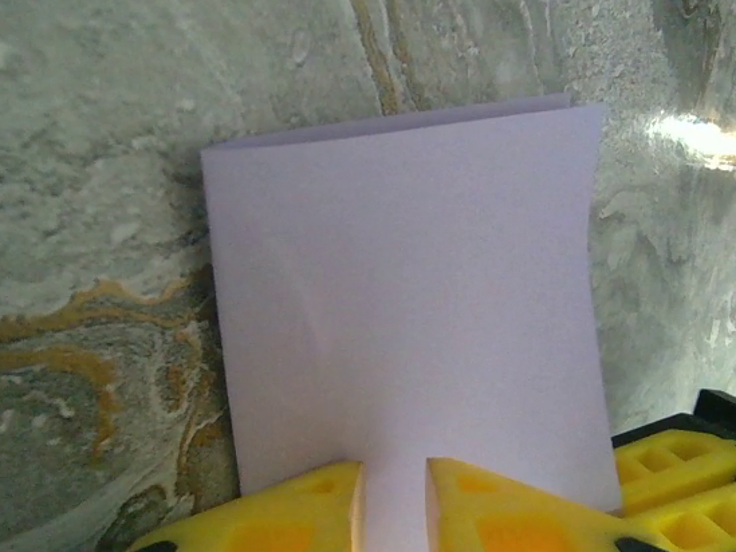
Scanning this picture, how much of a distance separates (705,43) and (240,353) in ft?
0.675

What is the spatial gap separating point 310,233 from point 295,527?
4.0 cm

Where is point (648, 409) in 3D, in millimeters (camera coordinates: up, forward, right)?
(-67, 255, 140)

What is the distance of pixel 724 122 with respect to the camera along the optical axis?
0.234 meters

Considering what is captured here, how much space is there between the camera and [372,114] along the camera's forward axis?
3.11 inches

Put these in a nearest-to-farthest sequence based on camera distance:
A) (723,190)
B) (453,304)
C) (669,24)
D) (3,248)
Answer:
(3,248)
(453,304)
(669,24)
(723,190)

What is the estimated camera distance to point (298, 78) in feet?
0.224

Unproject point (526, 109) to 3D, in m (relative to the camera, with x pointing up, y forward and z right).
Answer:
(0.035, 0.109, 0.033)

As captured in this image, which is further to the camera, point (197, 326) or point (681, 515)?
point (681, 515)

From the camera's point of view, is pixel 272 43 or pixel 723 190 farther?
pixel 723 190

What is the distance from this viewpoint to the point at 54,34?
0.049m

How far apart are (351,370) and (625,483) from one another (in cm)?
10.2

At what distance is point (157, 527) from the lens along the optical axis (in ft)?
0.223

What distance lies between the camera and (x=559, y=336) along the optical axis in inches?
5.00

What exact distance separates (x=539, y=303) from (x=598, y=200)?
1.88 inches

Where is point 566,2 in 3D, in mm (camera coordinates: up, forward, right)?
(58, 112, 42)

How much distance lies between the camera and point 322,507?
2.82 inches

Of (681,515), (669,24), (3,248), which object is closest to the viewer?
(3,248)

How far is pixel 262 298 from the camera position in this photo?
7.1 cm

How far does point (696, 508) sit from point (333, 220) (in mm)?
120

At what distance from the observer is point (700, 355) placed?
1.073 ft

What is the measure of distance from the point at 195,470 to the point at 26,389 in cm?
2.5

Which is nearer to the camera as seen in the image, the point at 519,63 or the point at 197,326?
the point at 197,326
